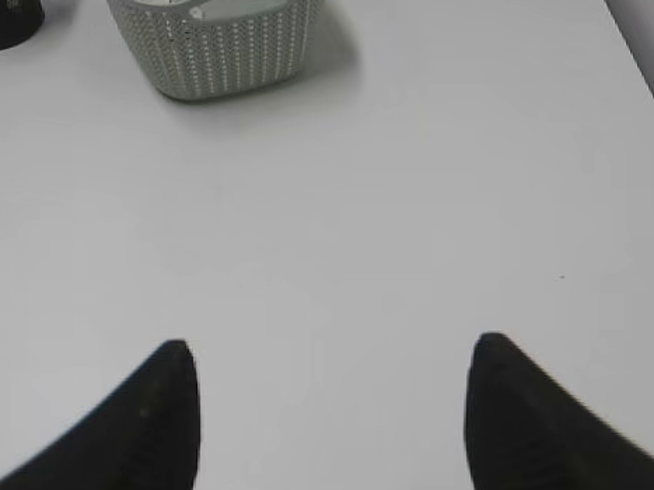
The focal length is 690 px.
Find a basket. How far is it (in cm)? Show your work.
Position in the image: (237, 32)
Endpoints: (115, 18), (318, 18)
Span in the image = 318 - 115 = 203 px
True span ≈ 13.5 cm
Depth = focal length * true span / span in the image = 690 * 13.5 / 203 = 45.9 cm
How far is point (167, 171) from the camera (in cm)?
45.6
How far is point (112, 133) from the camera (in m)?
0.475
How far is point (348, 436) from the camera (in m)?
0.348
